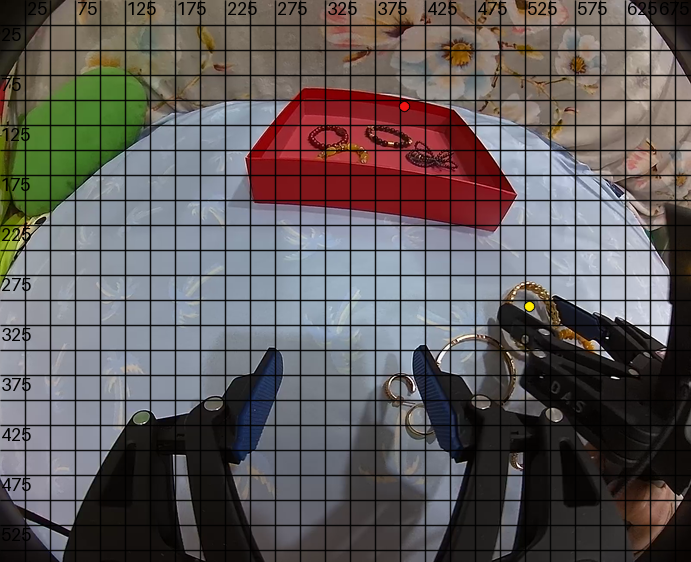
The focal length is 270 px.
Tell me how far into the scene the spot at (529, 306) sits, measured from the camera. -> 0.18 m
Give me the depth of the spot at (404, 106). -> 0.34 m
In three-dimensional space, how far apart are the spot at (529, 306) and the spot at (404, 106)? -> 0.34 m
